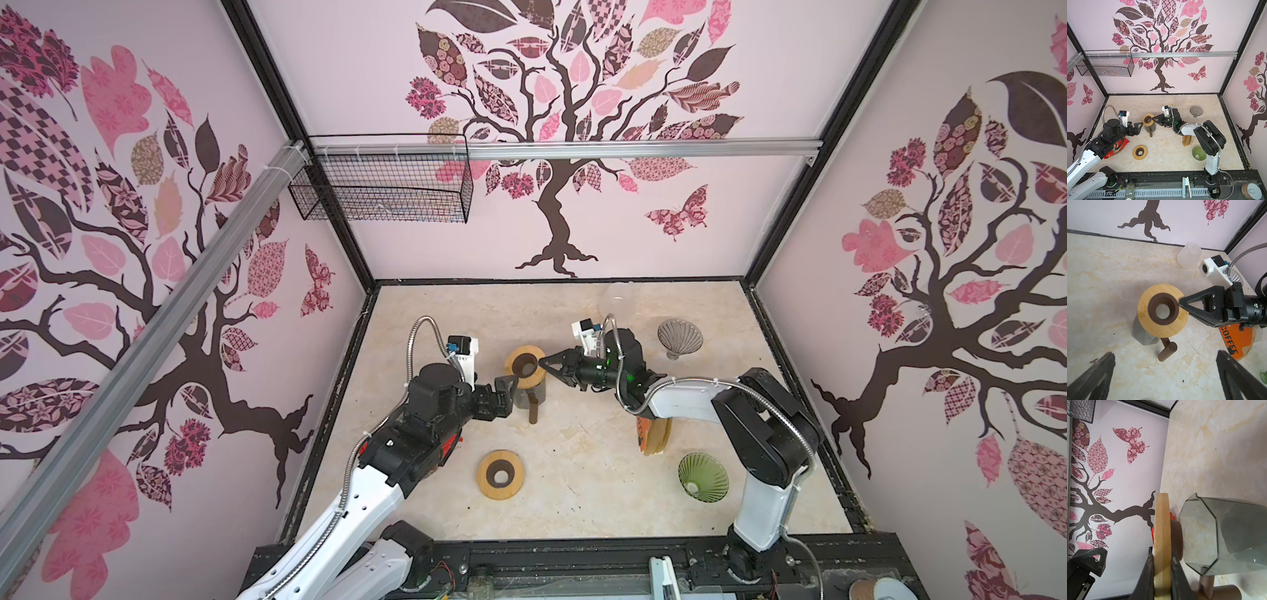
- Does the end effector need a leftward or rightward shift to align with the orange holder at pixel (1237, 337)? Return JSON.
- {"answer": "right"}
- Side offset from my fingertips to the brown handle at pixel (1167, 350) (mm)? Return JSON. Count right as positive.
- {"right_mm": 8}
- Give me the range from the camera to the brown handle at pixel (1167, 350). Measure in mm. Return JSON.
- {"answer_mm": 233}
- if the hand moves 100 millimetres straight ahead, does it still fall short of the orange holder at pixel (1237, 337)
Return JSON.
- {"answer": true}
